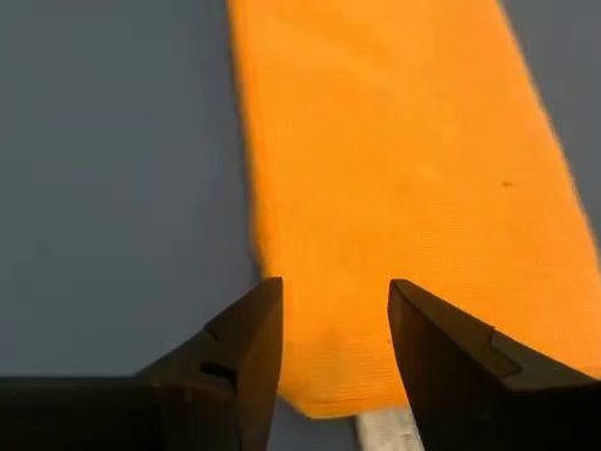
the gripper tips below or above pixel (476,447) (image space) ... above
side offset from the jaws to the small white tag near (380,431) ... 2.1 cm right
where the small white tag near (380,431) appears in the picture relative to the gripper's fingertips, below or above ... below
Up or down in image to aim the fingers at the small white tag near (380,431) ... down
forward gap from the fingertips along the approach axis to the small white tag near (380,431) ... 1.4 cm
